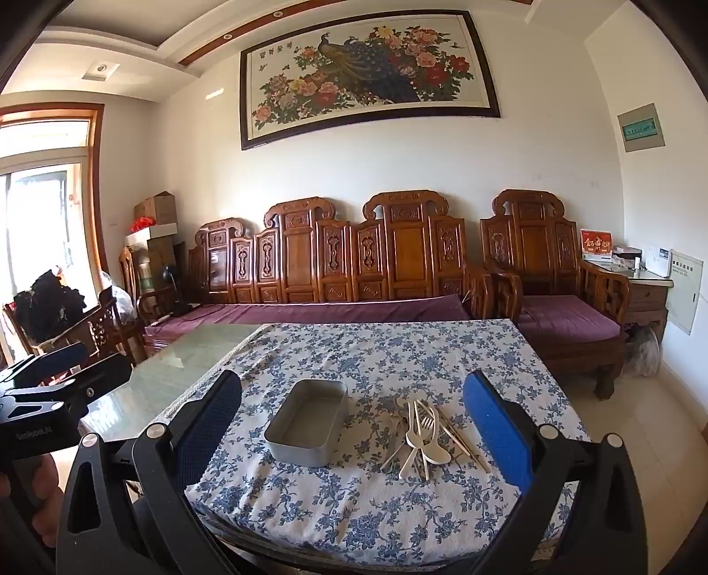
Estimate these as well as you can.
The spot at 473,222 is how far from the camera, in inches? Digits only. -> 60.3
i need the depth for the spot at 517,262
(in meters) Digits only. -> 1.427
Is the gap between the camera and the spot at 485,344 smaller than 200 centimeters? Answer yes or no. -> Yes
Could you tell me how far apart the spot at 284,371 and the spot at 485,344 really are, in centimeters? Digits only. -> 61.1
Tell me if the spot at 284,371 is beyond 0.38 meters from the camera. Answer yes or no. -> Yes
